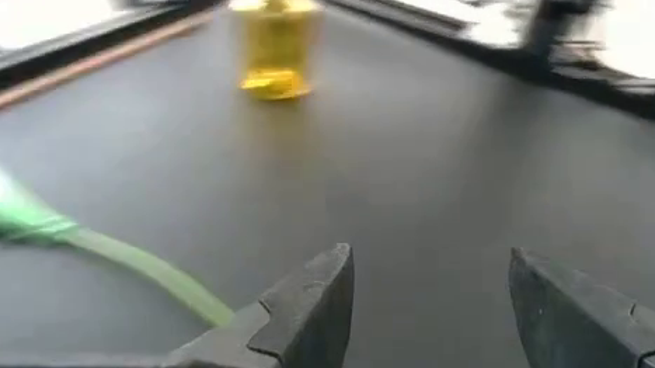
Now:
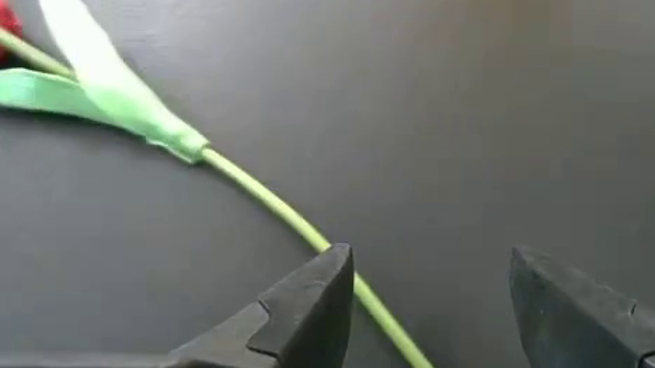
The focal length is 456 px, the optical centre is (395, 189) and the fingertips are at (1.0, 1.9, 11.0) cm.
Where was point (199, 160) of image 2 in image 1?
[60, 241]
